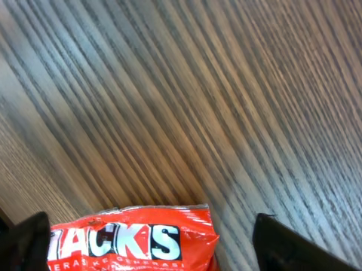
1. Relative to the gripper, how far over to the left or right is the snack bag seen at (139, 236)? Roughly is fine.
Lining my fingers up with the snack bag seen at (139, 236) takes a sideways move of 6 millimetres to the left.
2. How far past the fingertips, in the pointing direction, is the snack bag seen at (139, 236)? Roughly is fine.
The approach-axis offset between the TCP and the snack bag seen at (139, 236) is 16 millimetres.
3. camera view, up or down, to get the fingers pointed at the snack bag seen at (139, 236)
In this camera frame, the fingers aim at the snack bag seen at (139, 236) once they move down.
